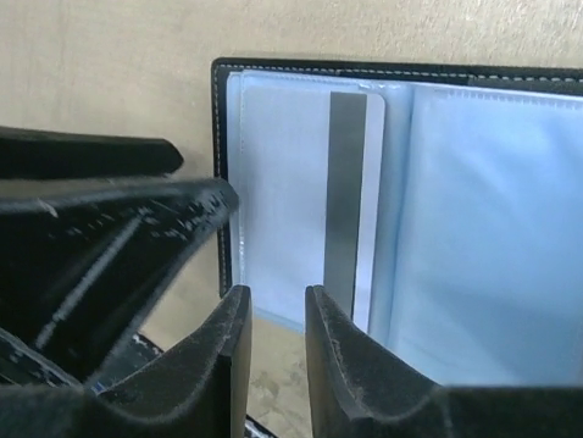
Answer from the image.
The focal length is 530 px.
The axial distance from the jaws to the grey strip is 5.0 cm.
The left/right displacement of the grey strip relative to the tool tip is 2.2 cm to the right.
